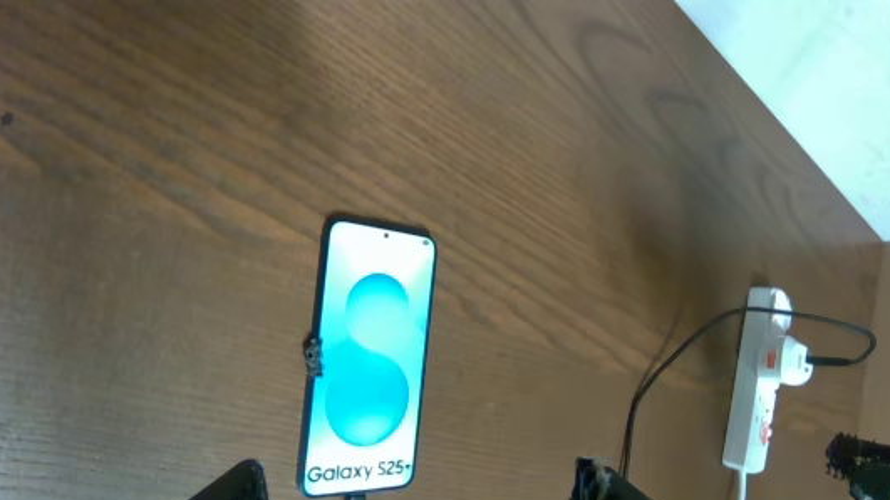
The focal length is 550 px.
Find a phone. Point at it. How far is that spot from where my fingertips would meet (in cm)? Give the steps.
Where the fingertips would meet: pixel (424, 495), depth ≈ 9.5 cm
Phone: pixel (379, 254), depth ≈ 32.0 cm
Forward = object depth − fingertip depth = 32.0 − 9.5 = 22.5 cm
Right of the fingertips ≈ -2.9 cm
Down from the fingertips ≈ -6.2 cm
Total distance = √(forward² + right² + down²) = √(22.5² + (-2.9)² + (-6.2)²) = 23.5 cm
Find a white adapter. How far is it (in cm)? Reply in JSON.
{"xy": [773, 363], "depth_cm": 56.6}
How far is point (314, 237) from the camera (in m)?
0.31
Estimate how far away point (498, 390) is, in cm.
39.4
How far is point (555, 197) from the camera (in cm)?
42.2
